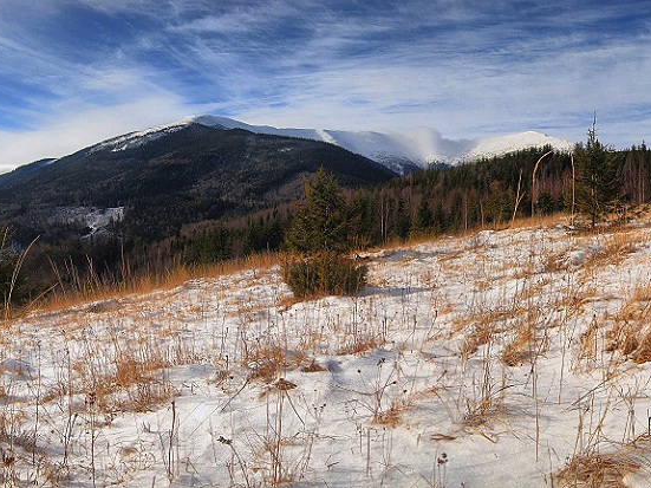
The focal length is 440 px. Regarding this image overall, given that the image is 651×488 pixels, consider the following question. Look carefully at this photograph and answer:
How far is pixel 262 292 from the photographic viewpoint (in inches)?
365

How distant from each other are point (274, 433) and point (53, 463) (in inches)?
43.7

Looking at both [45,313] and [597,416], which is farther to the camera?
[45,313]

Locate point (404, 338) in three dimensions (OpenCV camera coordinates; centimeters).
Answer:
(79, 93, 422)

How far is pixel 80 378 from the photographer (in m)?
4.34

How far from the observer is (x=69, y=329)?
7.64 meters

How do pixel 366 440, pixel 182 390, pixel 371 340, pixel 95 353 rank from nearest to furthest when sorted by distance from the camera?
pixel 366 440 → pixel 182 390 → pixel 371 340 → pixel 95 353

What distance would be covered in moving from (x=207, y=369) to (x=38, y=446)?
1.36 meters

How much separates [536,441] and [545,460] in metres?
0.11

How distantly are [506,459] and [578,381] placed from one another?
1.06m

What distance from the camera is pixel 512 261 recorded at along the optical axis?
25.6ft

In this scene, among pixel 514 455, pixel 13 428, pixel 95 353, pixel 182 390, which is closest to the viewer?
pixel 514 455

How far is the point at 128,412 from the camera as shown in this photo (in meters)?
3.15

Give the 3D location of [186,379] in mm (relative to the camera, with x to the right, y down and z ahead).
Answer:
(-1101, 1105, 3742)

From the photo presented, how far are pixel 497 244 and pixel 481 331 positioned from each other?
8529 millimetres

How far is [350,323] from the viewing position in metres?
5.08

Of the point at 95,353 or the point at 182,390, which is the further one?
the point at 95,353

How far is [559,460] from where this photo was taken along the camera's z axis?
188 centimetres

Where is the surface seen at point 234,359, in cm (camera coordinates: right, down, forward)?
(-80, 106, 415)

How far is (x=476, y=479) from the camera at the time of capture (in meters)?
1.86

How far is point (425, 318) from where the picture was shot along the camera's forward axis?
193 inches

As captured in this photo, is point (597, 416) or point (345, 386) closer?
point (597, 416)

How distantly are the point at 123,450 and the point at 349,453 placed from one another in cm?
124
